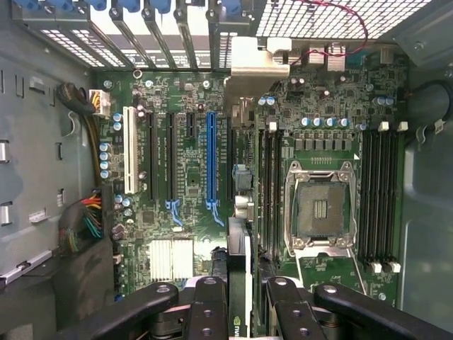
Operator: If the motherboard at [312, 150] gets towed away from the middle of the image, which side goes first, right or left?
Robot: right
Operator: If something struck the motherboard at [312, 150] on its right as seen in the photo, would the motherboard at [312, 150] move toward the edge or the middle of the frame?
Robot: the middle
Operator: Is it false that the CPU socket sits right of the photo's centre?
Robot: no
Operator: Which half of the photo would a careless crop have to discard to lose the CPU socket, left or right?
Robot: right
